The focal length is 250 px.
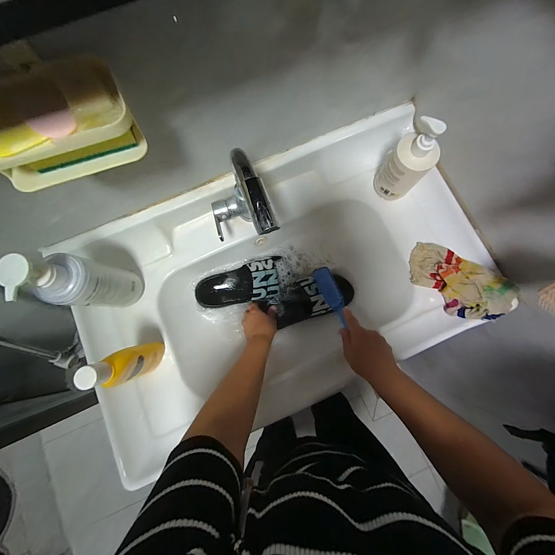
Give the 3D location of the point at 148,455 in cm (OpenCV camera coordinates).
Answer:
(-24.8, 34.1, 49.0)

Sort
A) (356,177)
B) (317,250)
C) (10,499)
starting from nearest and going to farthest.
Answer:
(356,177), (317,250), (10,499)

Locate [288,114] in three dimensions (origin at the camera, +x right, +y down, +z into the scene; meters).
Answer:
(0.023, -0.345, 0.523)

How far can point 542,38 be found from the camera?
1.026ft

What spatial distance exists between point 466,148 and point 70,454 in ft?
6.341

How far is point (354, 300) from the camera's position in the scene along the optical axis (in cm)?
61.5

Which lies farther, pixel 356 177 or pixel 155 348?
pixel 356 177

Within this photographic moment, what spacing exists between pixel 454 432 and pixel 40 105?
576 mm

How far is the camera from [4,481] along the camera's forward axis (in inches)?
47.01

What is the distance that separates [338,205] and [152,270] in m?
0.457

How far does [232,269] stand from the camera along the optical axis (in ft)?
2.110

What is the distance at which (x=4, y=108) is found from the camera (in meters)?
0.215

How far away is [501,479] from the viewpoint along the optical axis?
0.972ft

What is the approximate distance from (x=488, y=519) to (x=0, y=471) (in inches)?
74.08

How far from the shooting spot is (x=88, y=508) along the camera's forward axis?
1225mm

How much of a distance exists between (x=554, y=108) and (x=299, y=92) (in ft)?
1.347

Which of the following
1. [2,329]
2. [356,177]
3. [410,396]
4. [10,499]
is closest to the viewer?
[410,396]

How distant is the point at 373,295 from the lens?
594 mm

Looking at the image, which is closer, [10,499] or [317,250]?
[317,250]

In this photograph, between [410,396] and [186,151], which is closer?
[410,396]

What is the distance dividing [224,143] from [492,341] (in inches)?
30.83

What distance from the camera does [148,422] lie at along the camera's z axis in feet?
1.668

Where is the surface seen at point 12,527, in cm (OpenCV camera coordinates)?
(-128.1, 120.7, 124.0)
